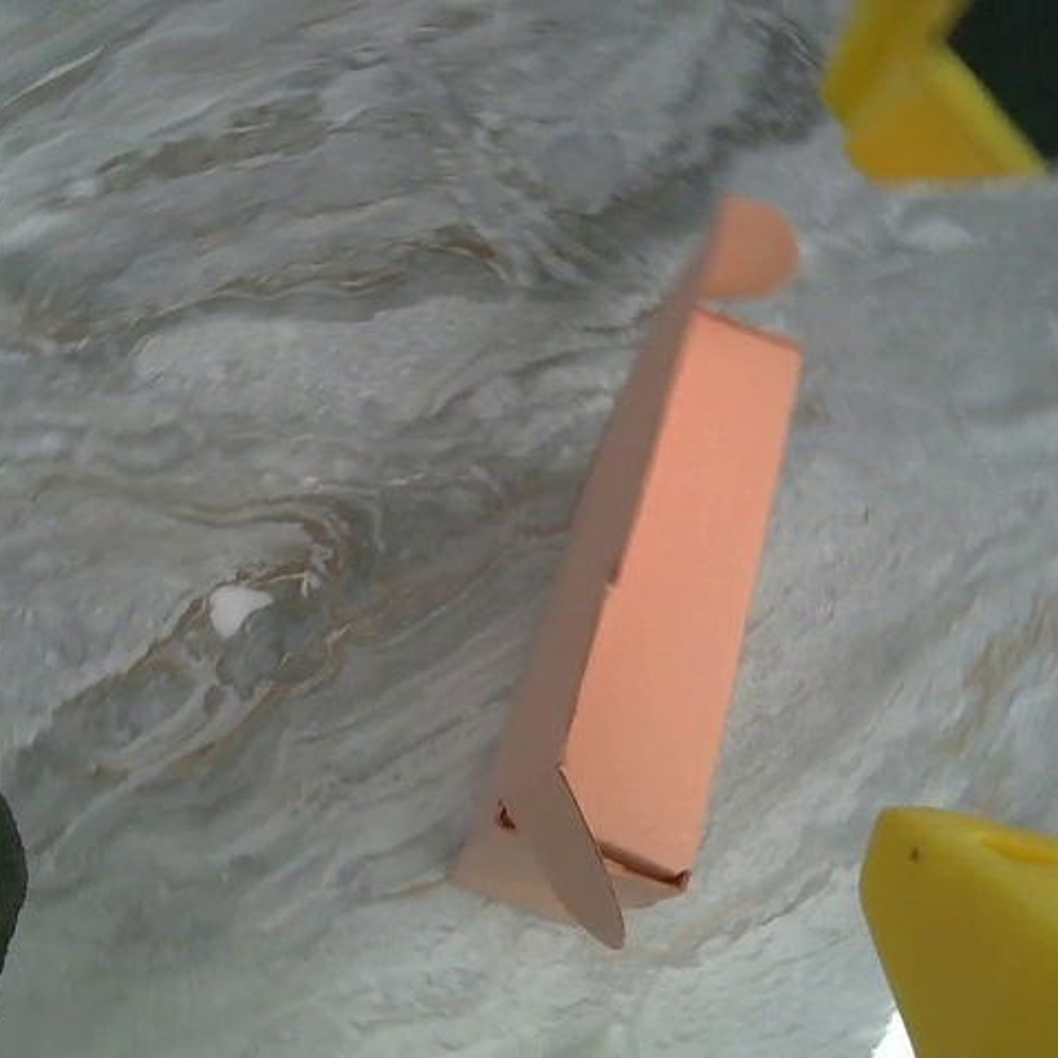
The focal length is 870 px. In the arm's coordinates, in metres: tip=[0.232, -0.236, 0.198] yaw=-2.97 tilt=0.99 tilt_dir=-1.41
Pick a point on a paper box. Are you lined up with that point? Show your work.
Paper box: at (594, 776)
Going straight down, the gripper lands at: (428, 976)
Offset right in the image ≈ 0.034 m
Offset up in the image ≈ 0.031 m
Image right, in the arm's axes = (cos(yaw), sin(yaw)) = (cos(-2.97), sin(-2.97)) = (-0.985, -0.171)
Image up, in the arm's axes = (-sin(yaw), cos(yaw)) = (0.171, -0.985)
Move = offset right * image right + offset up * image up = 0.034 * (-0.985, -0.171) + 0.031 * (0.171, -0.985) = (-0.028, -0.036) m
Target = tip + move = (0.232, -0.236) + (-0.028, -0.036) = (0.204, -0.272) m
Distance to move = sqrt((-0.028)^2 + (-0.036)^2) = 0.046 m
Lined up (within 0.02 m)? 0.046 >= 0.02, so no
